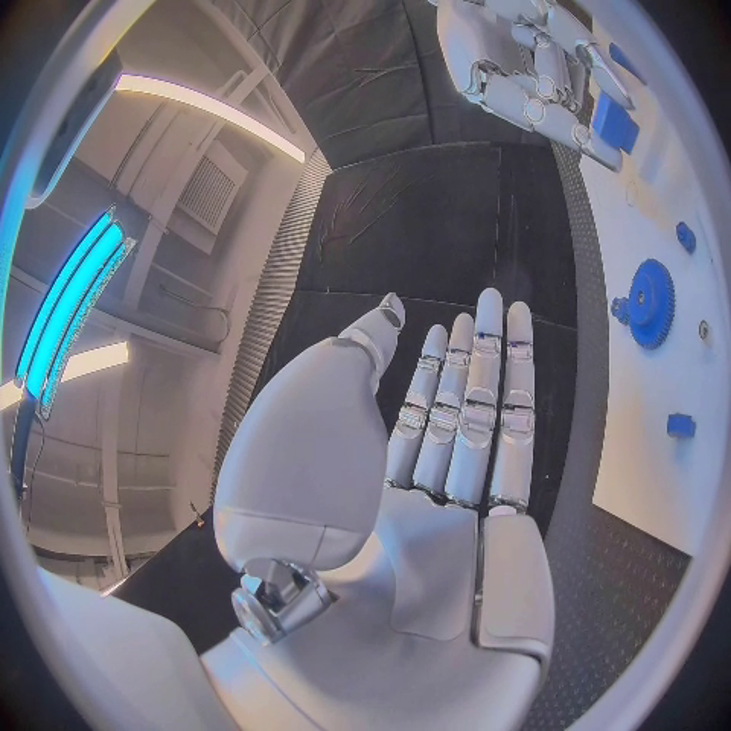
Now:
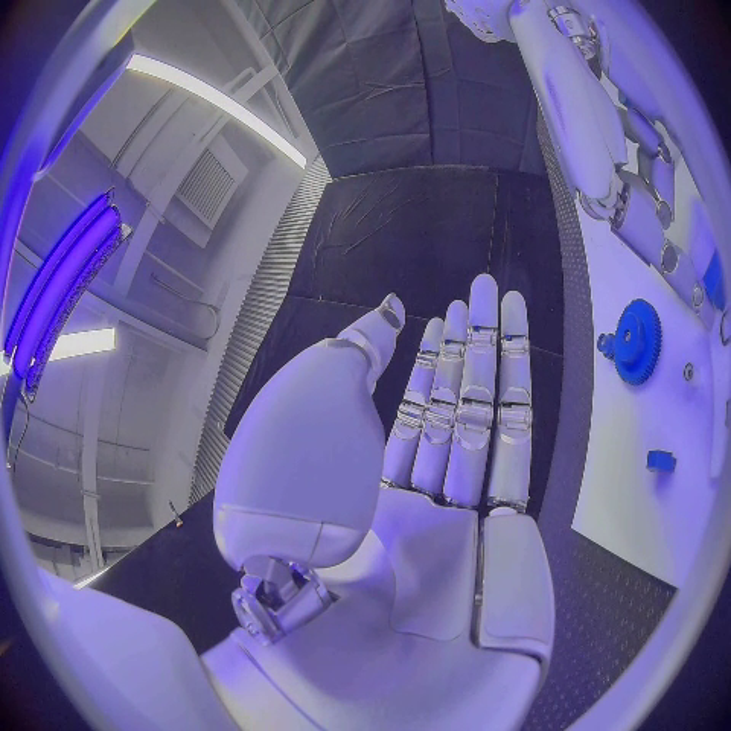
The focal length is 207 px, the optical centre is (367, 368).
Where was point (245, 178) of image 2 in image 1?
[246, 180]
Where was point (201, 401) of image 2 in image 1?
[217, 403]
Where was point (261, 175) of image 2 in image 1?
[261, 176]
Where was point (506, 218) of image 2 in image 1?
[511, 192]
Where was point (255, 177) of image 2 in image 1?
[255, 178]
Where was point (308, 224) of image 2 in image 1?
[311, 218]
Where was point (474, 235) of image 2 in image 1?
[479, 212]
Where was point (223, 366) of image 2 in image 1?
[236, 367]
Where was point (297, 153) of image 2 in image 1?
[295, 148]
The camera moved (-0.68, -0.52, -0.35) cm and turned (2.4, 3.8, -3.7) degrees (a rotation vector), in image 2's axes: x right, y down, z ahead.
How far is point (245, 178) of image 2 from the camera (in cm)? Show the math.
Match in image 1: (246, 180)
Lens distortion: too large to triangulate
Depth by eye ≈ 150.4 cm
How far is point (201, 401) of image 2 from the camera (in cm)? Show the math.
Match in image 1: (217, 403)
Lens distortion: too large to triangulate
Depth by eye ≈ 131.9 cm
